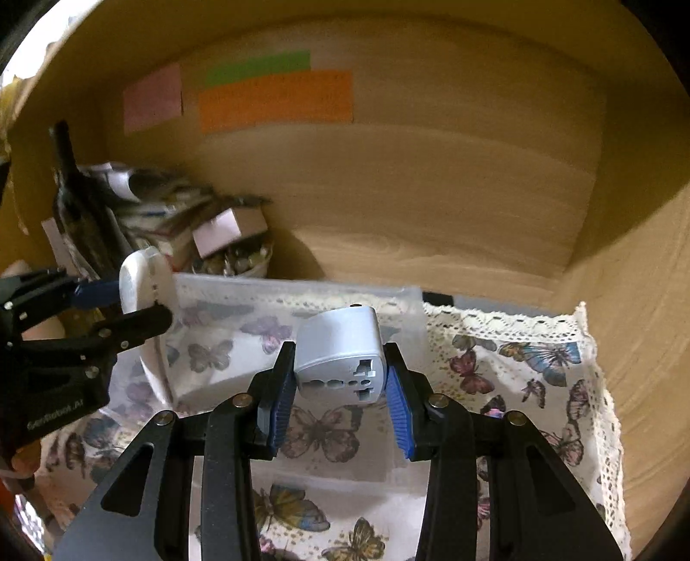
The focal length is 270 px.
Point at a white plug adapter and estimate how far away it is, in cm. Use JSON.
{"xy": [339, 353], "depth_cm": 9.8}
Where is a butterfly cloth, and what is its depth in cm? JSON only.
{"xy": [339, 493], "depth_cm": 15.1}
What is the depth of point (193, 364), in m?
0.240
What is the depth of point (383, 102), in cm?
22.9
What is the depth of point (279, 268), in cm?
39.1
